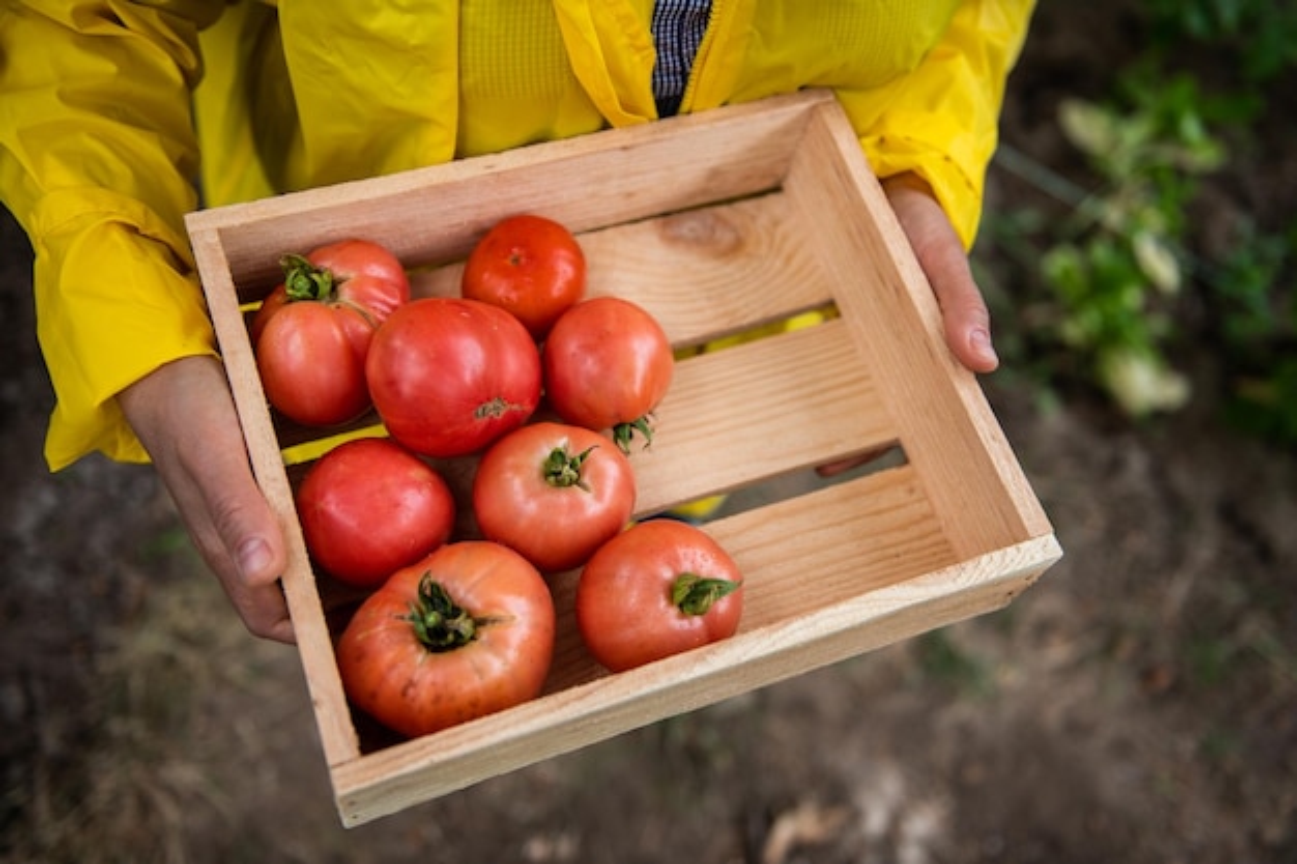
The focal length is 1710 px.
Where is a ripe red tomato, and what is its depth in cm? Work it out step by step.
Position in the image: (450, 639)
Edge pixels: (347, 693), (548, 587)
Size in pixels = √((548 - 347)² + (693 - 587)²) = 227 px
Actual size ≈ 9.7 cm
Depth = focal length · actual size / size in pixels = 1710 · 9.7 / 227 = 73.1 cm
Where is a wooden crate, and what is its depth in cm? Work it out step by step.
Position in the image: (717, 415)
Edge pixels: (233, 384), (1003, 440)
Size in pixels = √((1003 - 233)² + (440 - 384)²) = 772 px
Actual size ≈ 38.0 cm
Depth = focal length · actual size / size in pixels = 1710 · 38.0 / 772 = 84.2 cm
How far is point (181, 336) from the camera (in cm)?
77.6
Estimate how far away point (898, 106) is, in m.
0.906
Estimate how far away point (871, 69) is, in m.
0.854
